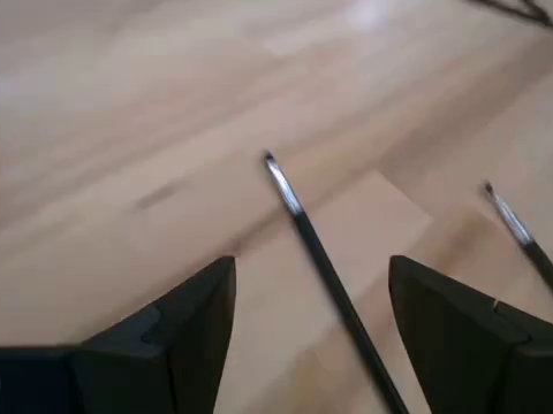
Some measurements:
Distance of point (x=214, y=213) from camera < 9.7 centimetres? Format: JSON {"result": false}
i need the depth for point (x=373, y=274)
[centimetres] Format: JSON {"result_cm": 16.7}
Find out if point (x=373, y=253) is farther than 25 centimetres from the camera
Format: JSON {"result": false}
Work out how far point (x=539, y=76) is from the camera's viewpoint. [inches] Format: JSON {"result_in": 11.7}
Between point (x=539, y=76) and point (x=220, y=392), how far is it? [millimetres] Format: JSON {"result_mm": 334}
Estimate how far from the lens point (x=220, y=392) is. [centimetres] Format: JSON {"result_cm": 13.0}
